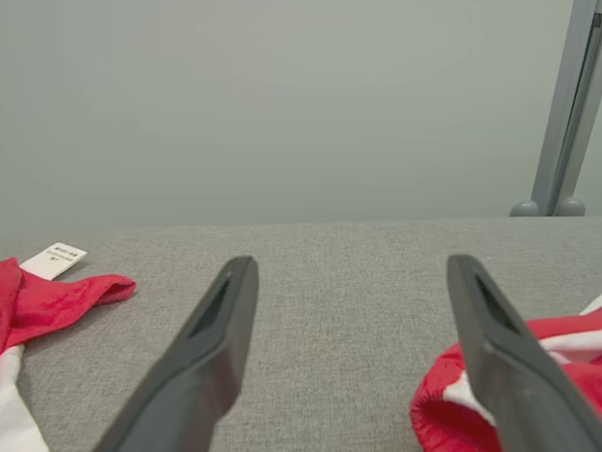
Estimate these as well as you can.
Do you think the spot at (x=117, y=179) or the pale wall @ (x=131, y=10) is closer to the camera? The pale wall @ (x=131, y=10).
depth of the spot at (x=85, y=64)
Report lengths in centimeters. 59.2 cm.
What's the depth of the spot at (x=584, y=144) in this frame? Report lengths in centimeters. 60.9 cm.
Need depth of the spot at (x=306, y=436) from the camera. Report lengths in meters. 0.192 m.
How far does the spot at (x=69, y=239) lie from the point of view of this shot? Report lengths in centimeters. 36.7 cm.
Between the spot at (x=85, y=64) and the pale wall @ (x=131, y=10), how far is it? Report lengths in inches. 3.4 in.
